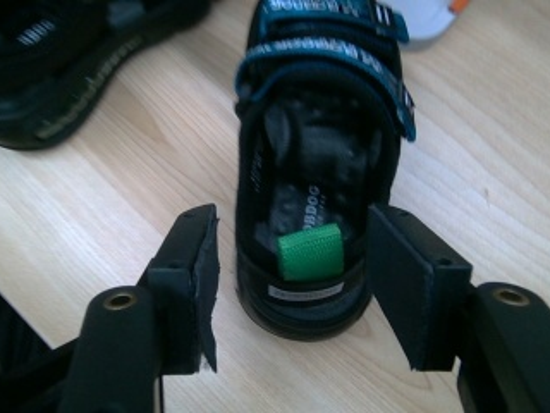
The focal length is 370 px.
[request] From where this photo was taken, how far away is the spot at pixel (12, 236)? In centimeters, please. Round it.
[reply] 20 cm
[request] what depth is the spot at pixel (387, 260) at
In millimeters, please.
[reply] 88 mm
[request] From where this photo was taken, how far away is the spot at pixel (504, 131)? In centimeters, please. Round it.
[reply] 22 cm
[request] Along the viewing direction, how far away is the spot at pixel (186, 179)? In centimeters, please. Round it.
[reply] 21 cm
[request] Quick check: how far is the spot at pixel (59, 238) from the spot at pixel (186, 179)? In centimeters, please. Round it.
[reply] 8 cm
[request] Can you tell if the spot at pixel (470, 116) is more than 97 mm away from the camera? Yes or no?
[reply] yes
